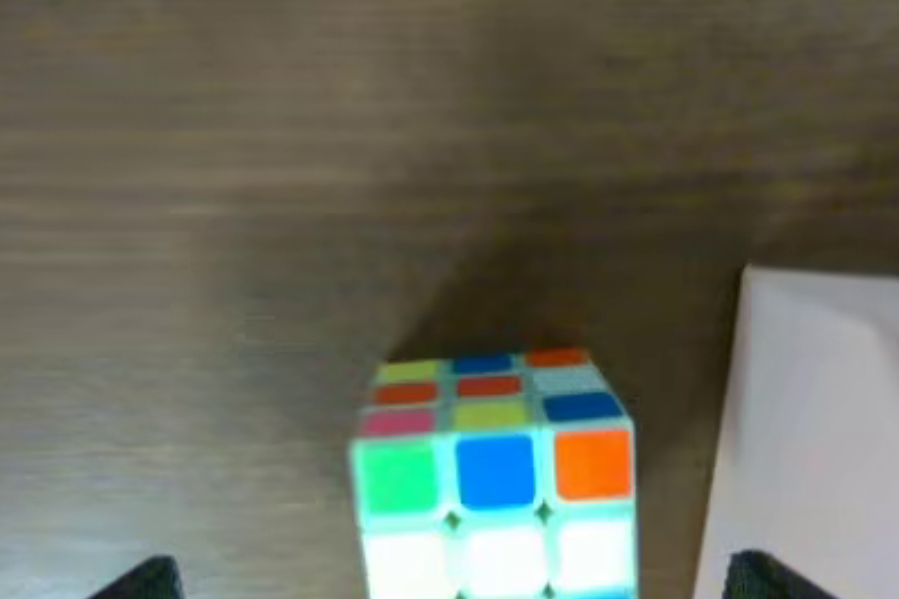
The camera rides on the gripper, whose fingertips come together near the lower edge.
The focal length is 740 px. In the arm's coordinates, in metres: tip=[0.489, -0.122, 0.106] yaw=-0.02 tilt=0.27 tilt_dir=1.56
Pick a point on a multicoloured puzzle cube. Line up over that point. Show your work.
Multicoloured puzzle cube: at (493, 470)
Where the gripper would land: (459, 449)
Gap right in the picture: about 0.006 m
Gap up in the picture: about -0.005 m
Picture right, in the arm's axes = (cos(yaw), sin(yaw)) = (cos(-0.02), sin(-0.02)) = (1.000, -0.020)
Picture up, in the arm's axes = (-sin(yaw), cos(yaw)) = (0.020, 1.000)
Move = gap right * picture right + gap up * picture up = 0.006 * (1.000, -0.020) + (-0.005) * (0.020, 1.000) = (0.006, -0.005) m
Target = tip + move = (0.489, -0.122) + (0.006, -0.005) = (0.495, -0.127) m
Distance to move = sqrt(0.006^2 + (-0.005)^2) = 0.008 m
Lined up to begin with (within 0.02 m)? 0.008 < 0.02, so yes
